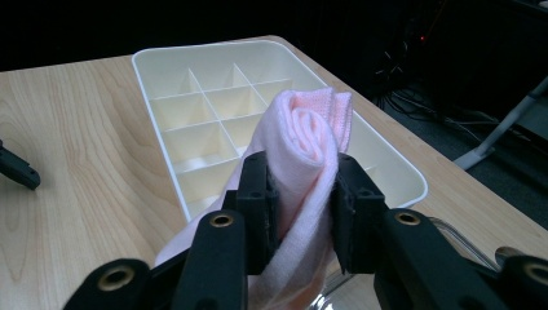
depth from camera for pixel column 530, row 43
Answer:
131.6 centimeters.
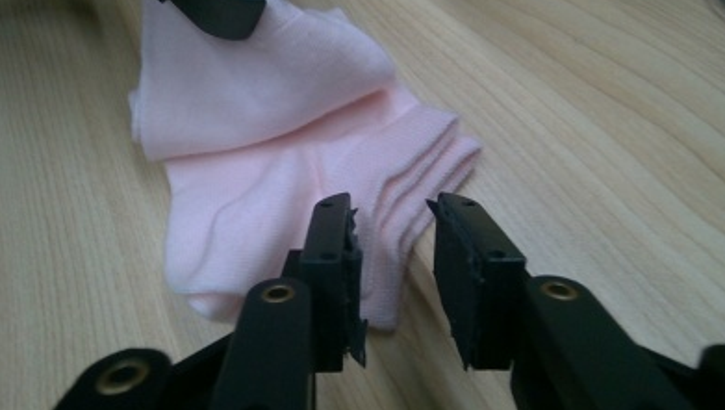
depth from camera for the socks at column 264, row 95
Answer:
11.7 centimeters.
